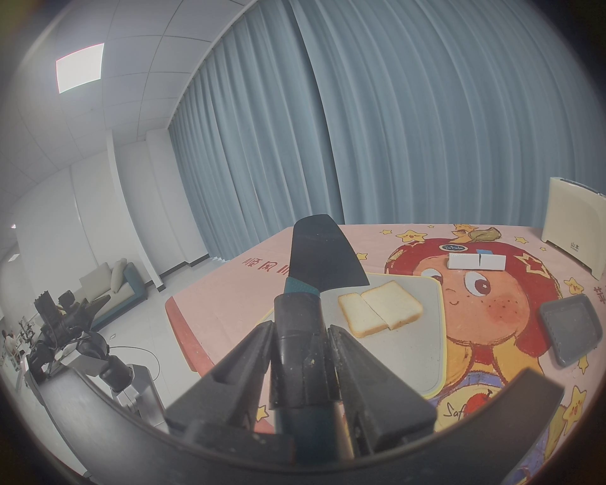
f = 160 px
Q1. Along the optical axis, what's the offset from pixel 285,262 to pixel 257,93? Answer in a sentence.
A1. Depth difference is 576 mm.

Q2. Is pixel 385,202 nearer to the camera than pixel 292,323, or the other way round? Answer in a sentence.
A2. Pixel 292,323 is nearer the lens.

Q3. Which one is closer to the lens, pixel 157,191 or pixel 220,294, in this image? Answer in a sentence.
A3. Pixel 220,294 is in front.

